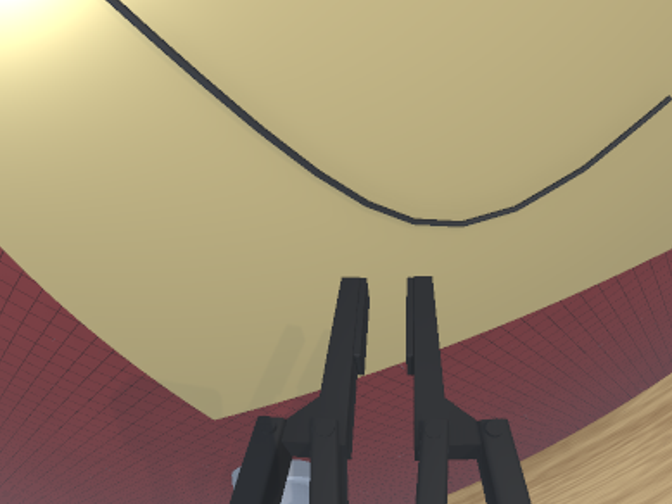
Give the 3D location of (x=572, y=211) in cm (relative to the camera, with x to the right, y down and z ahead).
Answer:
(12.8, -2.1, 23.0)

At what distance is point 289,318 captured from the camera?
0.842 ft

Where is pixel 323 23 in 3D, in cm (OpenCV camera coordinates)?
(-0.6, -7.7, 14.5)

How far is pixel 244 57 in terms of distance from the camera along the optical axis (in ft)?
0.493

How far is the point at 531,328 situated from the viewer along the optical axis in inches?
12.34

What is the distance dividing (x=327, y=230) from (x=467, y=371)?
19.4 cm

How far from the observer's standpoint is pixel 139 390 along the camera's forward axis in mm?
295

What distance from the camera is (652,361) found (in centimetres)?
43.9

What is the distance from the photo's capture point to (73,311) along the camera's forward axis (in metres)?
0.230

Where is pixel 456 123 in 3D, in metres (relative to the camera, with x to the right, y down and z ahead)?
(0.049, -0.053, 0.181)

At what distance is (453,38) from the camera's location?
0.153 metres

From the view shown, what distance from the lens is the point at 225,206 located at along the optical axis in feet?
0.642

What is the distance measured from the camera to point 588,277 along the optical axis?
10.99 inches
